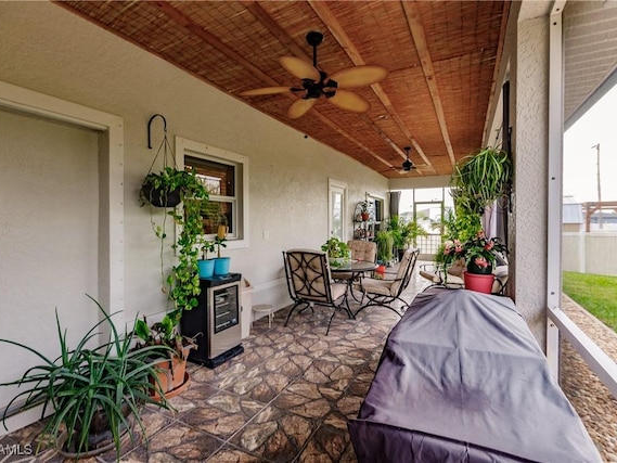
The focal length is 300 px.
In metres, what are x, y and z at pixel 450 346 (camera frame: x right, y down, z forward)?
(0.57, 0.47, 1.23)

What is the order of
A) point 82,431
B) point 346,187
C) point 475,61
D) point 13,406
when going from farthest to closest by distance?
point 346,187
point 475,61
point 13,406
point 82,431

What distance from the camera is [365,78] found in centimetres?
236

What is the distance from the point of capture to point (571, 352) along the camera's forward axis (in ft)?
5.20

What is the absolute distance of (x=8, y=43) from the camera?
1.92 meters

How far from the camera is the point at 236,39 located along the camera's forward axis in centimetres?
262

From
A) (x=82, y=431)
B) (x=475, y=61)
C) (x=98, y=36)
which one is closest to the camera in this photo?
(x=82, y=431)

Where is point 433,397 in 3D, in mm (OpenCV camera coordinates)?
(439, 585, 1069)

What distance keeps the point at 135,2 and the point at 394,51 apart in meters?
2.17

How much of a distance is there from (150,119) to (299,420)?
279 cm

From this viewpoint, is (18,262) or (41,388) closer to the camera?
(41,388)

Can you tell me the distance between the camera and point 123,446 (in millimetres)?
1790

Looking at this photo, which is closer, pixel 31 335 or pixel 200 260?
pixel 31 335

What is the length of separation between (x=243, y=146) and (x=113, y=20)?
1.81 m

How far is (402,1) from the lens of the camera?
219 cm

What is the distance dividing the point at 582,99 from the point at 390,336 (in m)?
1.61

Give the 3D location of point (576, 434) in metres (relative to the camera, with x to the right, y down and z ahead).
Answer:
(0.74, 0.56, 0.85)

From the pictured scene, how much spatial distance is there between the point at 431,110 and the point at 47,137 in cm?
431

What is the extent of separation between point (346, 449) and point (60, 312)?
2.26 m

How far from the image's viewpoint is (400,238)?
946 centimetres

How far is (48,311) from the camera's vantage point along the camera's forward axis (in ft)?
7.20

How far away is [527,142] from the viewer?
5.87 feet

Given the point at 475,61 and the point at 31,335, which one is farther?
the point at 475,61
